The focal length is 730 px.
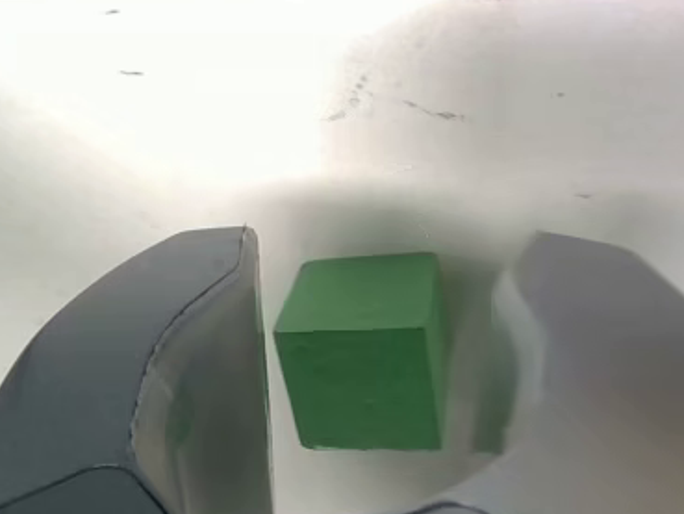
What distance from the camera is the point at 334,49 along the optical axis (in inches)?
7.45

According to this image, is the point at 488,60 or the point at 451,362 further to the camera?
the point at 451,362

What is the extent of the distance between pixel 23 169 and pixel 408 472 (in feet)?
0.538

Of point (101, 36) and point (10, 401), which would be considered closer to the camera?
point (10, 401)

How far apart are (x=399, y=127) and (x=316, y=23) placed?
1.35 inches

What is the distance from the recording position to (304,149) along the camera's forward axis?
20.3cm

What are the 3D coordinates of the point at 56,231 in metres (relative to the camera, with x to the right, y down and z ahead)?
(-0.094, -0.009, 0.229)

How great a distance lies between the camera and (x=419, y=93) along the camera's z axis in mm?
191

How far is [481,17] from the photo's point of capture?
18.1 cm

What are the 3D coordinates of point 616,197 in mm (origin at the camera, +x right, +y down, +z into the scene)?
(69, -15, 196)

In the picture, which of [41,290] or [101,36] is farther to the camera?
[41,290]

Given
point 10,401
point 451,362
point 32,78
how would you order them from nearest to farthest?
1. point 10,401
2. point 32,78
3. point 451,362

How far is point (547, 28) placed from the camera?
180mm

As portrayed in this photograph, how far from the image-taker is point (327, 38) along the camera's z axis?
188 mm

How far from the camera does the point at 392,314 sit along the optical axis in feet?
0.604

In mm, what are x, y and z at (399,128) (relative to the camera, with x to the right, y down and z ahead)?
(14, -33, 196)

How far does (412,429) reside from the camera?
189 millimetres

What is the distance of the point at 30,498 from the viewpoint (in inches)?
2.71

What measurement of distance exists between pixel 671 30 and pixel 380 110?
2.67 inches

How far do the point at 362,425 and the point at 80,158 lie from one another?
0.116m

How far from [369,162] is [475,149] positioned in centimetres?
2.8

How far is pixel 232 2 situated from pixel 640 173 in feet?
0.366

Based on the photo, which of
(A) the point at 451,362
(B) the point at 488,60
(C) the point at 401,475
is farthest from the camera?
(C) the point at 401,475
